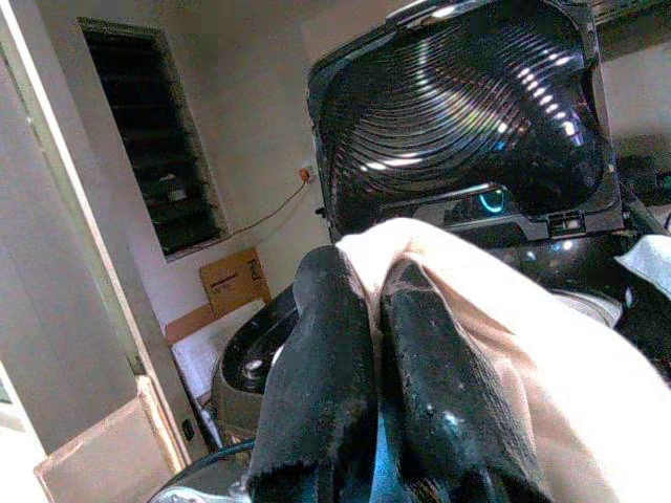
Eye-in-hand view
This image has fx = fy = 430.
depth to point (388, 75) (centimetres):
74
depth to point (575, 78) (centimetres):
62
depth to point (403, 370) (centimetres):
6
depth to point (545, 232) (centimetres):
68
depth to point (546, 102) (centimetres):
63
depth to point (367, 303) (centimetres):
8
